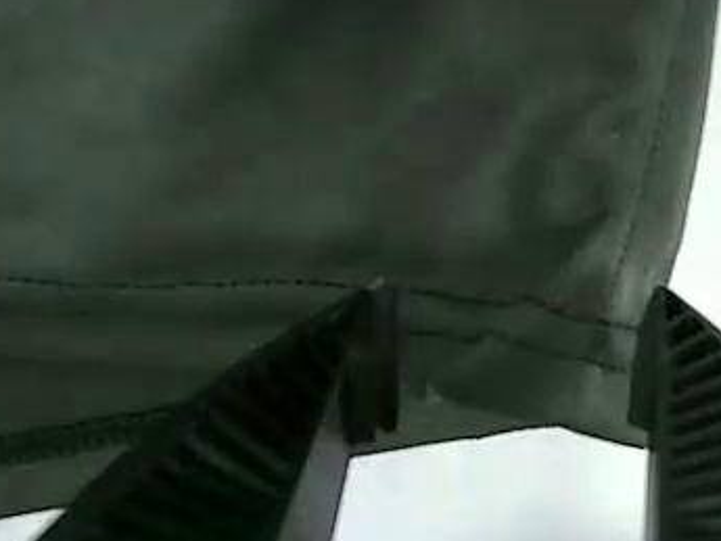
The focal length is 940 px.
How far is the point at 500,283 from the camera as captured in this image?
15.1 cm

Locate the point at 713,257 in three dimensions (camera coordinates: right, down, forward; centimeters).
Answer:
(5.8, -0.2, 15.3)

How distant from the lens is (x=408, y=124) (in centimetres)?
13.9

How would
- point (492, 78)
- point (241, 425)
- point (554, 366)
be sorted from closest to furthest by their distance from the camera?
point (241, 425), point (492, 78), point (554, 366)

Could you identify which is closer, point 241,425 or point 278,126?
point 241,425

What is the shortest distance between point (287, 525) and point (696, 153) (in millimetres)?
87

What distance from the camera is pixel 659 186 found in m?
0.143

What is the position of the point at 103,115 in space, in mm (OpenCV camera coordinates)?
(-37, -23, 140)

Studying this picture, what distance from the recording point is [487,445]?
0.574 feet

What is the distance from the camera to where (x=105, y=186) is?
0.479 ft

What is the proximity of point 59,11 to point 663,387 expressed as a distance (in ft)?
0.310

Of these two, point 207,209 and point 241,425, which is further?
point 207,209

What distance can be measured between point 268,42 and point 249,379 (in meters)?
0.049

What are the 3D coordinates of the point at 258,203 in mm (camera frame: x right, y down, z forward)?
(-16, -10, 146)

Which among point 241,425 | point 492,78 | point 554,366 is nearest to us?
point 241,425

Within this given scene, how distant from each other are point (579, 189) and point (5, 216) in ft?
0.290

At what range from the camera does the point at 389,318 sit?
0.424 feet

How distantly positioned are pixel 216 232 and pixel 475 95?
45 millimetres

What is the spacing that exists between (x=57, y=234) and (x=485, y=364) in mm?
71

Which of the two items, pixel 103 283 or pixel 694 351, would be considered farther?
pixel 103 283

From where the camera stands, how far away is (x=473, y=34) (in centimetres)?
13.2

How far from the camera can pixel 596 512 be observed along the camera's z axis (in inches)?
7.15

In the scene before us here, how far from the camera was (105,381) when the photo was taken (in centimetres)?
16.6
